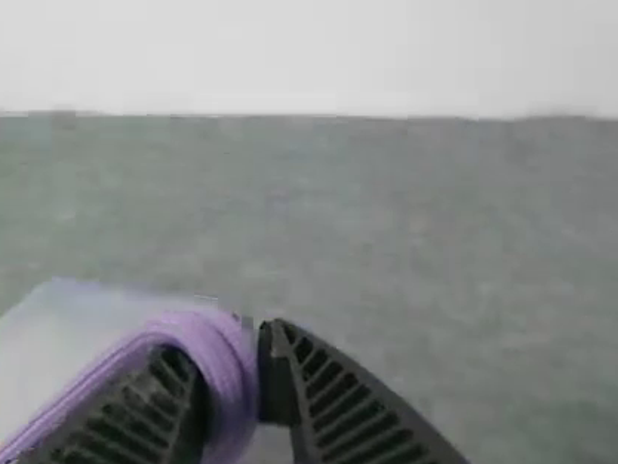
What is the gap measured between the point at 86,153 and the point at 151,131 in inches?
2.22

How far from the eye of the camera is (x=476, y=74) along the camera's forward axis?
492mm

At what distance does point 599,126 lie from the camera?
0.506 meters

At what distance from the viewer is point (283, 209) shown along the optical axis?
48.3 centimetres

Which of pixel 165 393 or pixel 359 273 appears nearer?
pixel 165 393

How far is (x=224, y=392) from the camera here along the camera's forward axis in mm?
116

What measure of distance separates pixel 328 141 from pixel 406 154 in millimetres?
64

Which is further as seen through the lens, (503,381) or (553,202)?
(553,202)

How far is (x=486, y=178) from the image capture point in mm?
482

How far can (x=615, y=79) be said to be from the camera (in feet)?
1.559

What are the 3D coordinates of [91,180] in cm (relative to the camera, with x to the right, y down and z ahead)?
(-17.3, -4.1, 52.9)

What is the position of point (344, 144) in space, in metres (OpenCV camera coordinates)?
(0.028, -0.069, 0.527)

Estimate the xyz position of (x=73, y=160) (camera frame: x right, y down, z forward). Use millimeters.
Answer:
(-194, -59, 548)

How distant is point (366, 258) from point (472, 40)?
0.574 feet

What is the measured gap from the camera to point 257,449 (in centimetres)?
36.0

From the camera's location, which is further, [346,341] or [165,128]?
[165,128]

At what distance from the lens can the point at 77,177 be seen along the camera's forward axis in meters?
0.534

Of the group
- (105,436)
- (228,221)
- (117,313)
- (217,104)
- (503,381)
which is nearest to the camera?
(105,436)

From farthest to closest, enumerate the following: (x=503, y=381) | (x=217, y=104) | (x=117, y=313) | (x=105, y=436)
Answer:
(x=217, y=104), (x=117, y=313), (x=503, y=381), (x=105, y=436)

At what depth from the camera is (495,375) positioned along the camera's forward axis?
1.229ft

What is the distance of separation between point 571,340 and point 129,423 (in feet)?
1.106

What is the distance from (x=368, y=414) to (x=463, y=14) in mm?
412

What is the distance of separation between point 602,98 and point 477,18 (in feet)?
0.368
